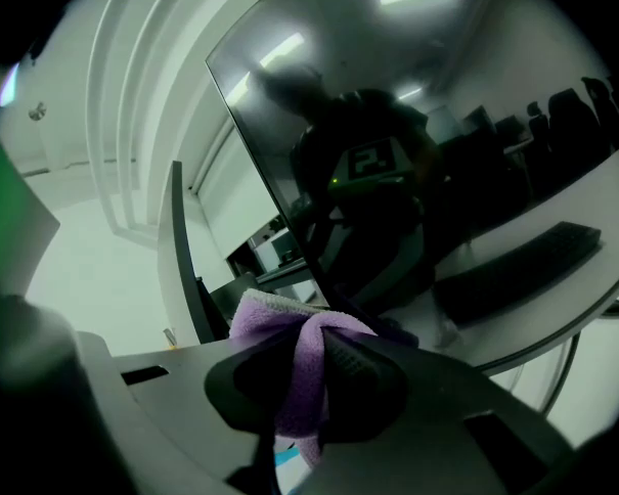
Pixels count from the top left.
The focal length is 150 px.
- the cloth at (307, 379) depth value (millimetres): 71
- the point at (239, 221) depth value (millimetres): 819
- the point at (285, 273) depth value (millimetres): 830
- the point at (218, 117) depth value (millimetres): 601
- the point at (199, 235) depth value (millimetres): 982
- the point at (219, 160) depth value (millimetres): 795
